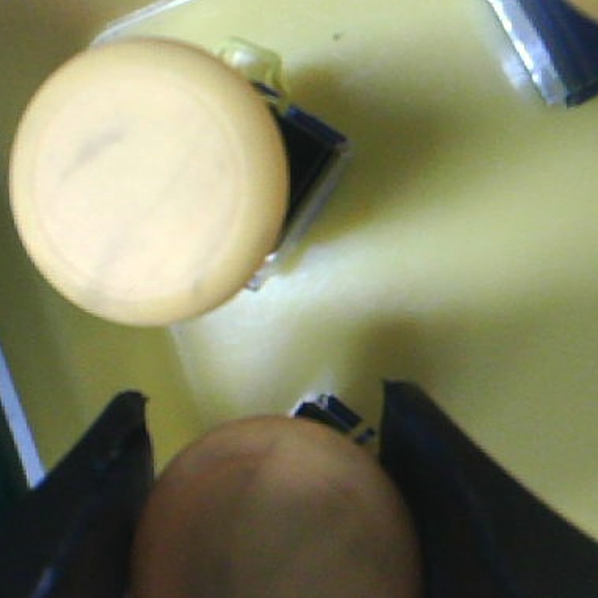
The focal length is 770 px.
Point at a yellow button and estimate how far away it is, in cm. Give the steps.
Position in the image: (151, 170)
Edges: (149, 40), (149, 324)
Size in the image = 324 − 40 = 284 px
Real size ≈ 3.8 cm
Depth = focal length × real size / size in the image = 770 × 3.8 / 284 = 10.3 cm
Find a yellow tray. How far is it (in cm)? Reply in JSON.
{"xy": [556, 267], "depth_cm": 16.7}
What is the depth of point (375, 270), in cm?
17.4
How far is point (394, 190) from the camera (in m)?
0.172
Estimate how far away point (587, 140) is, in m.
0.164
